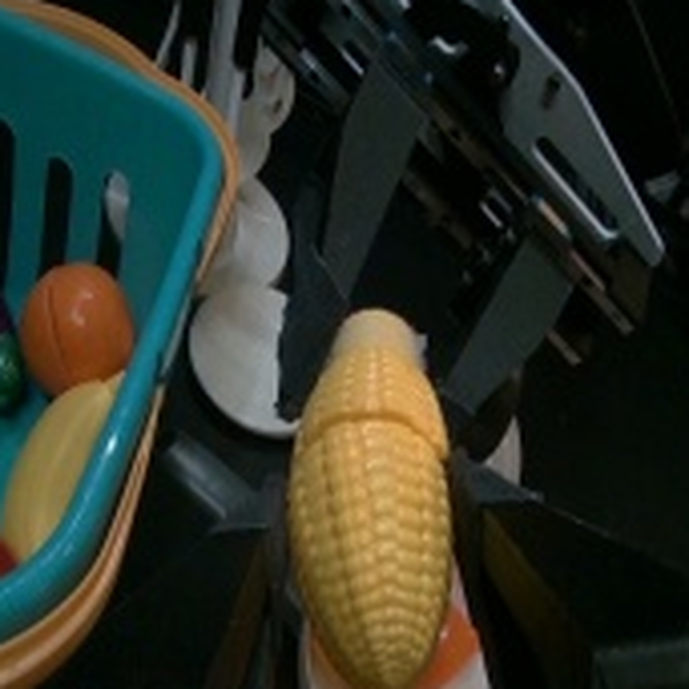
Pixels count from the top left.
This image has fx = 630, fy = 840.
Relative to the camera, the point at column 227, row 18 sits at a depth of 279 millimetres.
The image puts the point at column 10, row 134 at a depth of 266 millimetres.
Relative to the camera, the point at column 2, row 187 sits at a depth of 273 millimetres.
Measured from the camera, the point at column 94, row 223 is 278 millimetres away.
